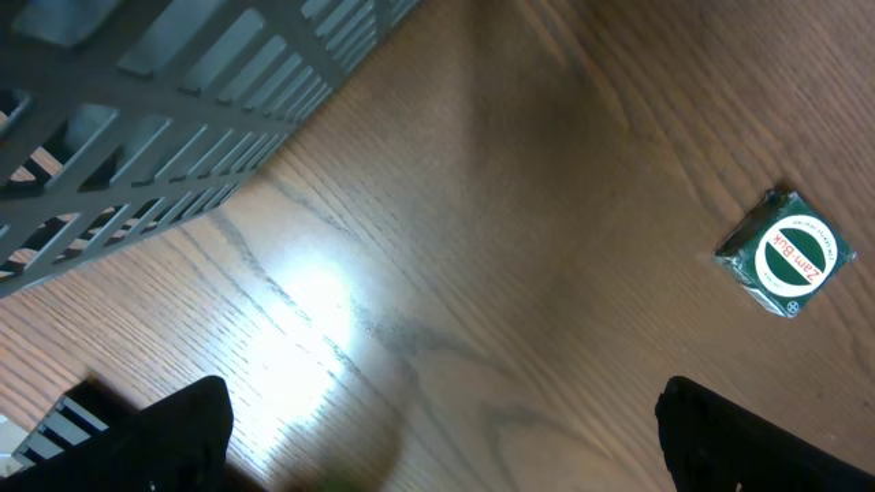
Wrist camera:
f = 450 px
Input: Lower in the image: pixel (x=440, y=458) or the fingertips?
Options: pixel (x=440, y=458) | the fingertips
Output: pixel (x=440, y=458)
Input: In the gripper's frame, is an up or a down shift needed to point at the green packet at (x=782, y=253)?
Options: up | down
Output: down
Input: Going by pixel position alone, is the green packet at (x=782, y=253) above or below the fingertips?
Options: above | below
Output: above
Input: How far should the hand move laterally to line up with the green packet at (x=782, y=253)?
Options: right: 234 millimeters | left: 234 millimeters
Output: right: 234 millimeters
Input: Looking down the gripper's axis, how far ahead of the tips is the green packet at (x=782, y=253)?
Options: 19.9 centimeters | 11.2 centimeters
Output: 19.9 centimeters
